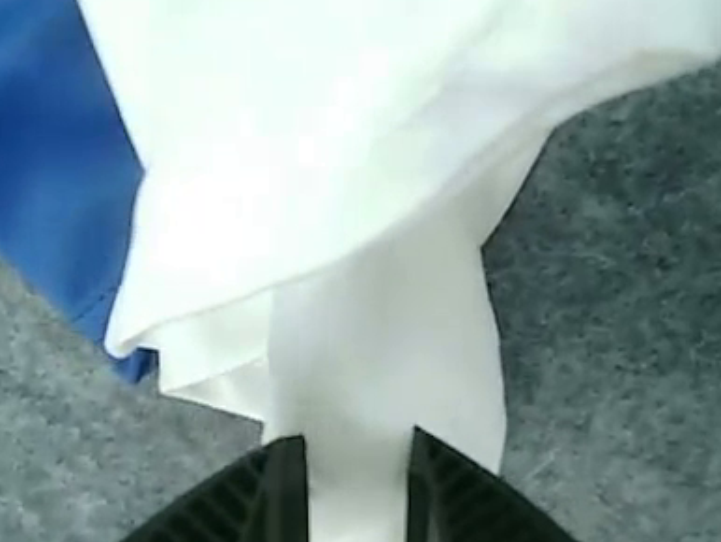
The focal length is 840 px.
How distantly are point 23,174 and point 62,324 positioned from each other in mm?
31

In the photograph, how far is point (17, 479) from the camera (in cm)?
16.8

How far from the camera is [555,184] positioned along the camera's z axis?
150mm

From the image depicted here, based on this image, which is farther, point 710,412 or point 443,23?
point 710,412

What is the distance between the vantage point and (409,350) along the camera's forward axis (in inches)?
5.43

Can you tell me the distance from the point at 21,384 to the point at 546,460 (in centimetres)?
10.4

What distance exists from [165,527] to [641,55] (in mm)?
78

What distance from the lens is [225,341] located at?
13.4 cm

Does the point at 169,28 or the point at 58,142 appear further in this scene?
the point at 58,142

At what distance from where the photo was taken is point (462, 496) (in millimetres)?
114

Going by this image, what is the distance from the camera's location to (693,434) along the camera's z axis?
0.542 ft

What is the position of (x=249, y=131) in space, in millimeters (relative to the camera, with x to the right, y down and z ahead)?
(-13, -16, 96)

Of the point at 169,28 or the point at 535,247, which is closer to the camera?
the point at 169,28

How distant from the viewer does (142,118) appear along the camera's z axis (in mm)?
106

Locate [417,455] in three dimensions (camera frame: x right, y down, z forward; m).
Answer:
(0.009, 0.028, 0.128)

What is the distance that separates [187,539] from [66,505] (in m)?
0.078

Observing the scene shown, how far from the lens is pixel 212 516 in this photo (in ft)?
0.357

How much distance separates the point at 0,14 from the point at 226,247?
61 mm

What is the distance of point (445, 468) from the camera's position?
122 millimetres

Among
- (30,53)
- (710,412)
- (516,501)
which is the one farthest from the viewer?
(710,412)

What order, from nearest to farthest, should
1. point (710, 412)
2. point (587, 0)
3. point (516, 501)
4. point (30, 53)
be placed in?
point (587, 0), point (516, 501), point (30, 53), point (710, 412)

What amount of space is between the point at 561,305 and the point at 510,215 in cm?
2.0

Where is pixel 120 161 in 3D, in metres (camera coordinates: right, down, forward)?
(-0.040, -0.018, 0.143)
